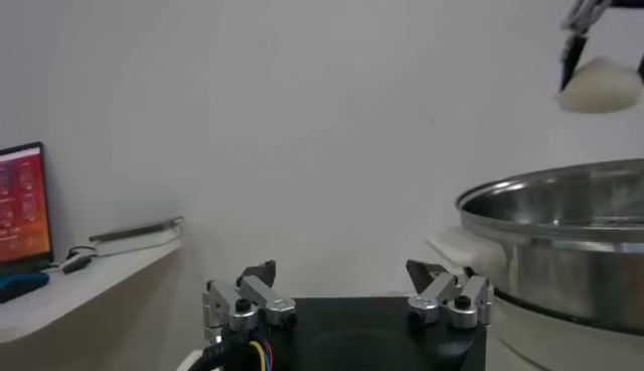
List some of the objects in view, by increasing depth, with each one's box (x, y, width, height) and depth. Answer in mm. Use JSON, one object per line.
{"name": "stainless steel pot", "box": [456, 159, 188, 176], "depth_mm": 231}
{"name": "flat grey device", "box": [89, 217, 94, 25], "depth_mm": 618}

